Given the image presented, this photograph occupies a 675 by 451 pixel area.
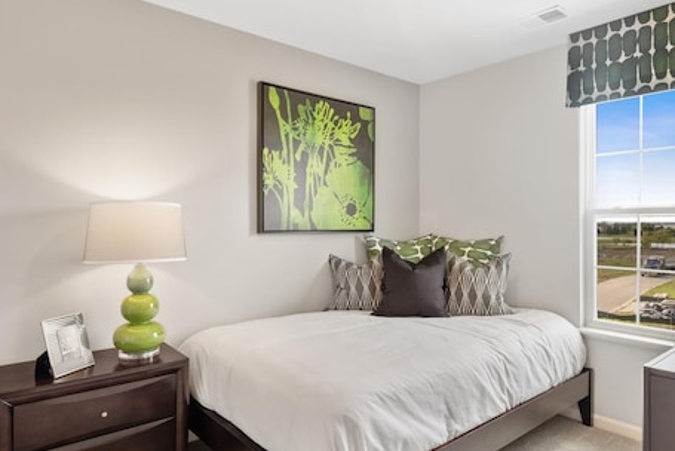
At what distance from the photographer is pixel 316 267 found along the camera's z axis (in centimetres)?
328

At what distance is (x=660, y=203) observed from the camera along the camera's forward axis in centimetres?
255

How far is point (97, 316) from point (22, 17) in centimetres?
143

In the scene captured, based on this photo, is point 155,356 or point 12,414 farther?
point 155,356

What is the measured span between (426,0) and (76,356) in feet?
7.86

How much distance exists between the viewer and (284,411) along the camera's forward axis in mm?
1720

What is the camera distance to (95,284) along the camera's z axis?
250 cm

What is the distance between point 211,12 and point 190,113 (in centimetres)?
57

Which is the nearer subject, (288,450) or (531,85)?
(288,450)

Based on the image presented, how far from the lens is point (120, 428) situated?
214 centimetres

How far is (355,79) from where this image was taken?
11.5 ft

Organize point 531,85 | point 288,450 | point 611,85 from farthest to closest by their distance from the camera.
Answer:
point 531,85
point 611,85
point 288,450

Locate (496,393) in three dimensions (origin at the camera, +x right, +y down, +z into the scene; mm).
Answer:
(738, 781, 2073)

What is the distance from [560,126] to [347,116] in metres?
1.45

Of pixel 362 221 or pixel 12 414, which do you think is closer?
pixel 12 414

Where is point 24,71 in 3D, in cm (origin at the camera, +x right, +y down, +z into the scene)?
(-141, -70, 236)

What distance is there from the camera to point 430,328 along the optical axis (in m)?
2.49

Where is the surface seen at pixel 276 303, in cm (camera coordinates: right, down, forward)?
(-38, 51, 310)

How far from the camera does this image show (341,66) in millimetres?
3420

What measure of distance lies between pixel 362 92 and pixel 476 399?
7.79 ft

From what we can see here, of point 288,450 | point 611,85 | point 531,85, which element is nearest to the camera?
point 288,450

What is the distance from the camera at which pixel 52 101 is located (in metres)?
2.42

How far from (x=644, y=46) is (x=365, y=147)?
6.09ft
